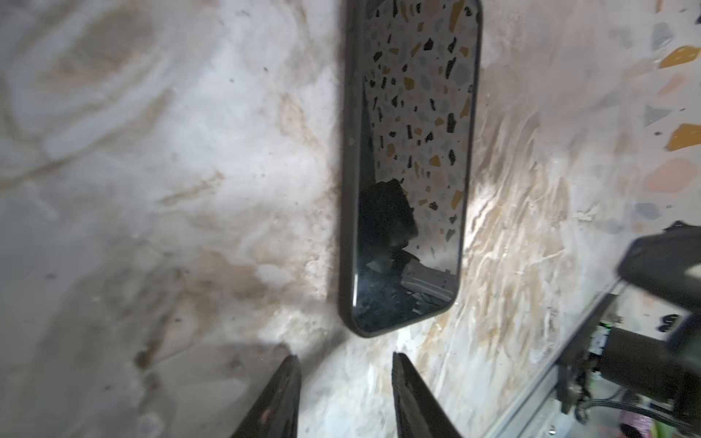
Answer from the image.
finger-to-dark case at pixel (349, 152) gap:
0.080 m.
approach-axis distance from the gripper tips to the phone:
0.045 m.
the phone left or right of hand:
Right.
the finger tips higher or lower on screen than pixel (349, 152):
Lower.
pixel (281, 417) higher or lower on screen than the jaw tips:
Lower.
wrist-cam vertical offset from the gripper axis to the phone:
0.061 m up.
